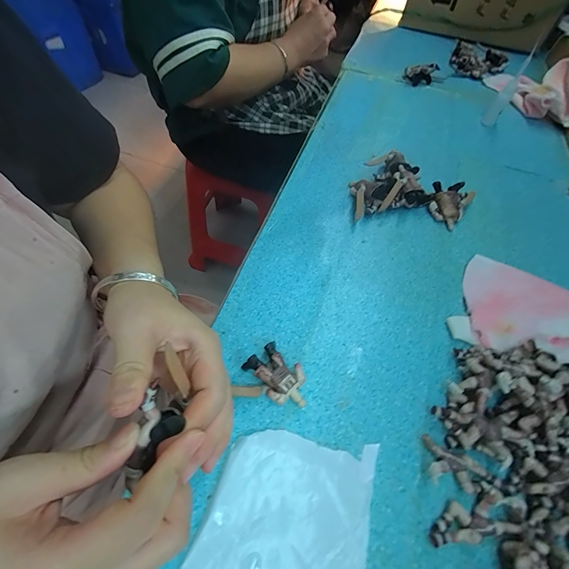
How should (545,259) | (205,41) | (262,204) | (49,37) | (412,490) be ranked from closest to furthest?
1. (412,490)
2. (545,259)
3. (205,41)
4. (262,204)
5. (49,37)

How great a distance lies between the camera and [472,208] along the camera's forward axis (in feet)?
1.317

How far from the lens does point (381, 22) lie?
71.6 centimetres

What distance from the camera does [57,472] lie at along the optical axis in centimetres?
14.3

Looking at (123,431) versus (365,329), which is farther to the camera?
(365,329)

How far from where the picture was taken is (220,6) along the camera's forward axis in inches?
17.08

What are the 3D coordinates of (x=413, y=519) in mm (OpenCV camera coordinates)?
(96, 175, 224)

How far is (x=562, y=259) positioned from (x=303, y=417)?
14.21 inches

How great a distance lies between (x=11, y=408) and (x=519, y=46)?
1.016 m

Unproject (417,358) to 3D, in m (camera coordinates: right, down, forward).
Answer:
(0.129, 0.072, 0.291)

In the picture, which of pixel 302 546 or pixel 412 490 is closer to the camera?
pixel 302 546

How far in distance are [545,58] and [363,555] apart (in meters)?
0.952

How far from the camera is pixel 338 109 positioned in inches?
20.33

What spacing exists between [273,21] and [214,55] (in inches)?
8.02

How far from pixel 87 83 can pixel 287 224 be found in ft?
6.293

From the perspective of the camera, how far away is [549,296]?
1.056 ft

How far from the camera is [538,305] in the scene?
0.315 metres

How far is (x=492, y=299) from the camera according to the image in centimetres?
32.2

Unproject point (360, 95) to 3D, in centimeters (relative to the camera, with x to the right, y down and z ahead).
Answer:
(13.8, -34.3, 54.6)

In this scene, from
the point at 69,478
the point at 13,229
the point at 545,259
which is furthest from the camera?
the point at 545,259

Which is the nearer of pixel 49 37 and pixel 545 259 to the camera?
pixel 545 259

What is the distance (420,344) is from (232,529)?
0.224 metres

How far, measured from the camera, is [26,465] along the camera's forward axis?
0.141 metres
